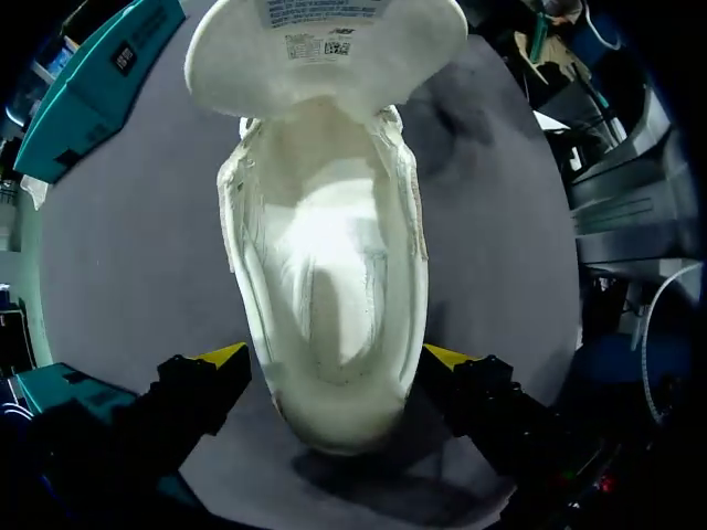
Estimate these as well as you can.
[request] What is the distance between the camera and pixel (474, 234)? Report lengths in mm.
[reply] Looks like 193 mm.
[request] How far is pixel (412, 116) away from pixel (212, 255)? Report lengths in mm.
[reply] 232 mm
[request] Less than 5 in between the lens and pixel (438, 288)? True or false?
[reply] False.
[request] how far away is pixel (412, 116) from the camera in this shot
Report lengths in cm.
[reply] It's about 19.6 cm away.
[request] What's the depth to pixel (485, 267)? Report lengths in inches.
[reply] It's roughly 7.6 in from the lens.
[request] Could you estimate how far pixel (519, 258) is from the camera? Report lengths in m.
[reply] Somewhere near 0.196 m.
